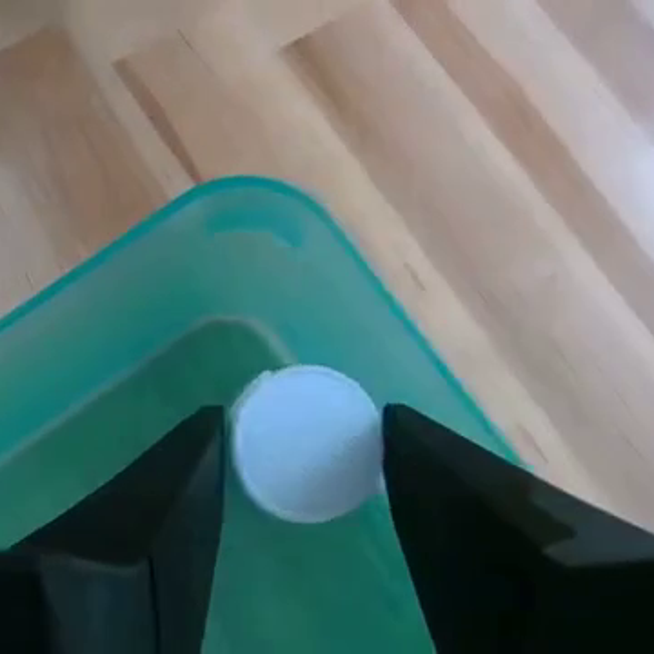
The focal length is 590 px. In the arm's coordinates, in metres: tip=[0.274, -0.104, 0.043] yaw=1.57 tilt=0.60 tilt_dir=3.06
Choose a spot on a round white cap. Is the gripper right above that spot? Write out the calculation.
Round white cap: pixel (306, 445)
Spot straight below the gripper: (313, 429)
Offset right in the picture ≈ -0.003 m
Offset up in the picture ≈ -0.003 m
Picture right, in the arm's axes = (cos(yaw), sin(yaw)) = (cos(1.57), sin(1.57)) = (0.001, 1.000)
Picture up, in the arm's axes = (-sin(yaw), cos(yaw)) = (-1.000, 0.001)
Move = offset right × picture right + offset up × picture up = -0.003 × (0.001, 1.000) + (-0.003) × (-1.000, 0.001) = (0.003, -0.003) m
New position = tip + move = (0.274, -0.104) + (0.003, -0.003) = (0.277, -0.107) m
Distance to move = √(0.003² + (-0.003)²) = 0.004 m
Lined up (within 0.02 m)? 0.004 < 0.02, so yes
